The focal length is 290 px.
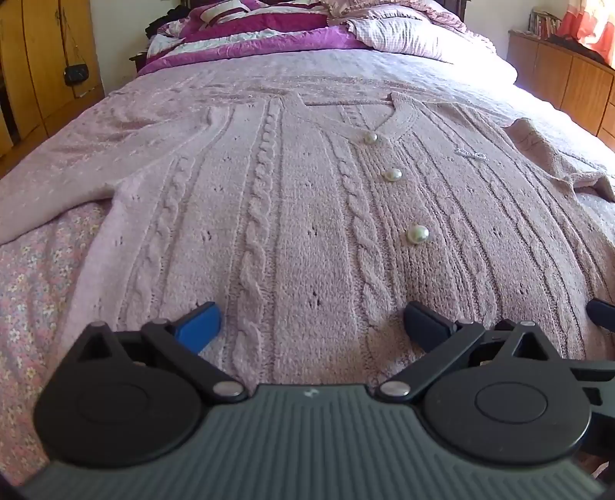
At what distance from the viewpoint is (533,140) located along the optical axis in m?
0.28

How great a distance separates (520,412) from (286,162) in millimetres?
233

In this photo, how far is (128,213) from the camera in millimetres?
193

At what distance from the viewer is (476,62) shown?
102.6 centimetres

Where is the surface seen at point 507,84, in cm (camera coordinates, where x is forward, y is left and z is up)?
(87.1, -83.3, 64.9)

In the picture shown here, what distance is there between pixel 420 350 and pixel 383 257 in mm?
61

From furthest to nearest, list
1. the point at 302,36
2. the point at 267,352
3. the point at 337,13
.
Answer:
the point at 337,13
the point at 302,36
the point at 267,352

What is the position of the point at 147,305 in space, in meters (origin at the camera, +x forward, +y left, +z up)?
(0.139, 0.093, -0.038)

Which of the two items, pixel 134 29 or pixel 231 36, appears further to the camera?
pixel 134 29

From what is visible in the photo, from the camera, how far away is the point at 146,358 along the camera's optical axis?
0.265ft

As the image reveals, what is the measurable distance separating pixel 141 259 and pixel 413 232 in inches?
7.00

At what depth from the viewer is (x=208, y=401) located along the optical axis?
0.191 ft

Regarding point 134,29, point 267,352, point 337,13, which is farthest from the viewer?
point 134,29

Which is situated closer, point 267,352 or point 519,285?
point 267,352

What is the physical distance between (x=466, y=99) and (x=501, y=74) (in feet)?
3.28

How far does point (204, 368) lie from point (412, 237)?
0.15 m

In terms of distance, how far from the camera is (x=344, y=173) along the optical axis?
23.0 centimetres

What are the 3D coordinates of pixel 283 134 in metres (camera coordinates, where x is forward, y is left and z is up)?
(0.287, 0.030, 0.108)

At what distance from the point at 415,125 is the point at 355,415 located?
0.33 m

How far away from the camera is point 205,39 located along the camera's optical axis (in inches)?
50.85

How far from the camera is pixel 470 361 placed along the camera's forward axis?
7.9 centimetres

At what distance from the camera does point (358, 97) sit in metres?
0.42

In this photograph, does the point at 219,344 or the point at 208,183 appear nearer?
the point at 219,344
